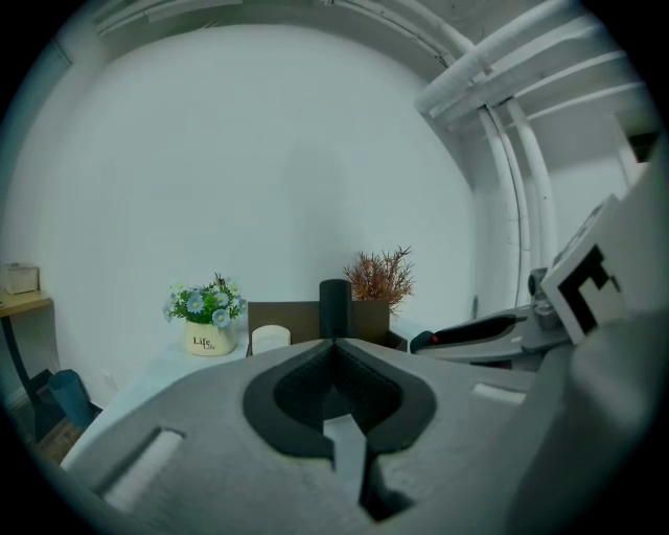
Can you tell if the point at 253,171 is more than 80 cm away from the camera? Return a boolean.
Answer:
False
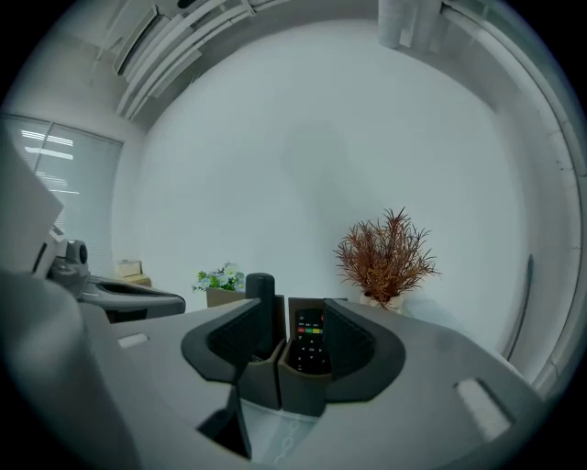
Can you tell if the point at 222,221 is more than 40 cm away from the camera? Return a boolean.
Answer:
True
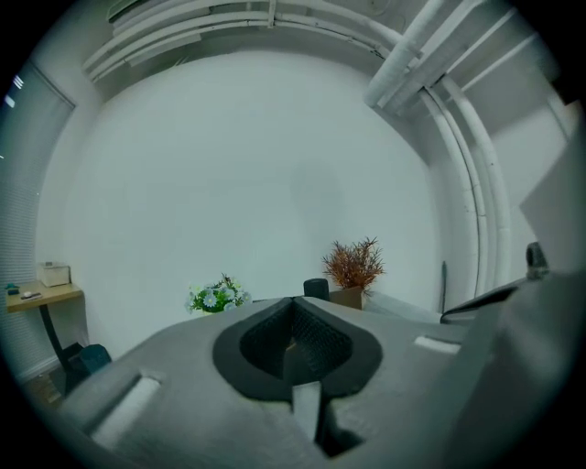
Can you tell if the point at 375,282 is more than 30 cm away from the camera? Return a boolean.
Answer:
True
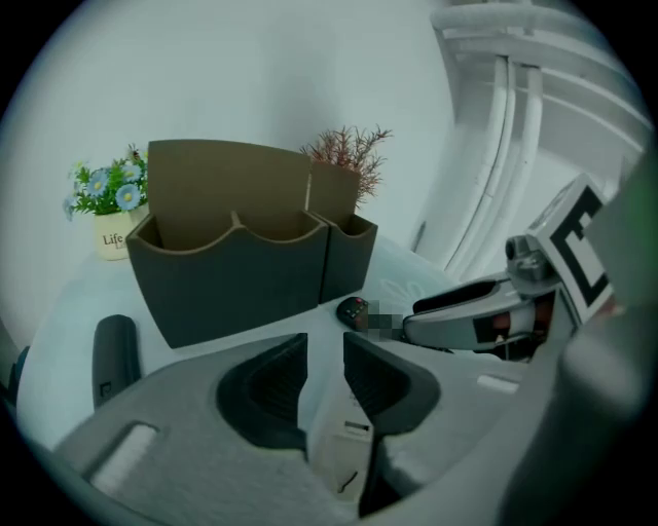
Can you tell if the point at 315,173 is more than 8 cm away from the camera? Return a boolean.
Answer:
True
